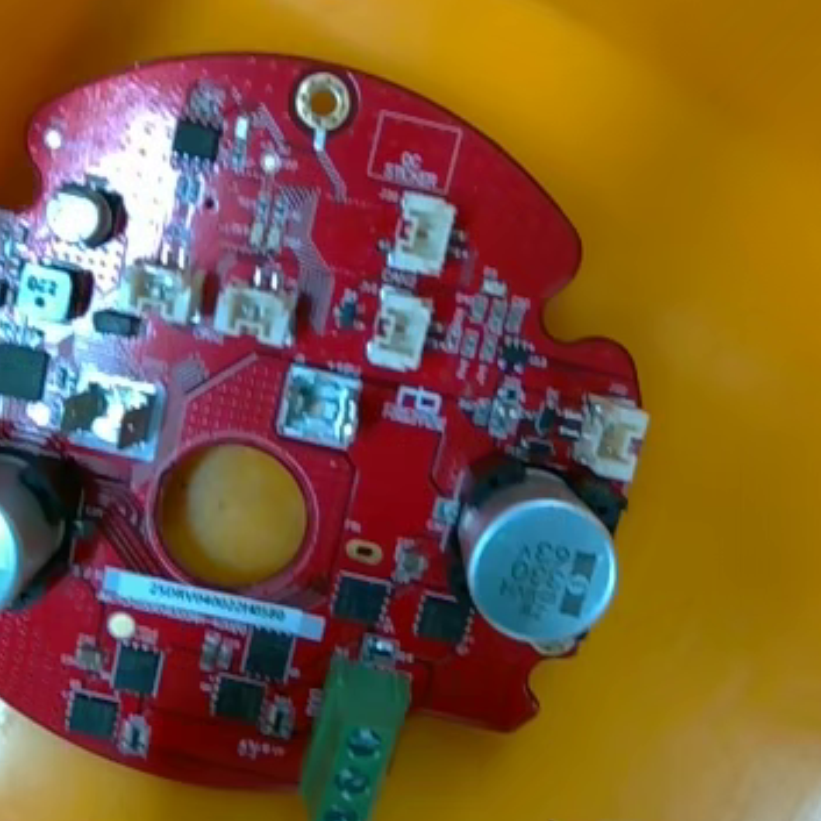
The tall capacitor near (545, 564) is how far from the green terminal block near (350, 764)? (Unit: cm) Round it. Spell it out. three centimetres
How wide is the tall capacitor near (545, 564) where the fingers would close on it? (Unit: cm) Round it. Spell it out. two centimetres
